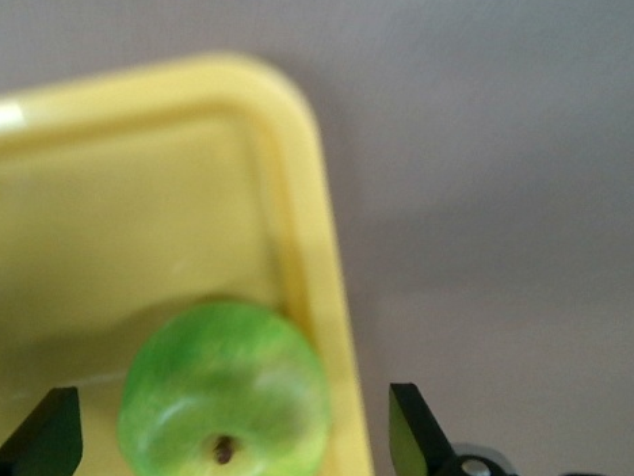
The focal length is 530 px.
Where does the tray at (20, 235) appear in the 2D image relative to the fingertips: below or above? above
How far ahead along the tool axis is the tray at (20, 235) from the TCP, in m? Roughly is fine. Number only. 0.06
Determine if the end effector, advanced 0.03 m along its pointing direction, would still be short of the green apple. no
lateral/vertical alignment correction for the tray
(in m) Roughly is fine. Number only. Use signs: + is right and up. [-0.09, 0.04]
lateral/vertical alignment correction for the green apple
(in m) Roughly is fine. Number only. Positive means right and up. [-0.01, -0.02]
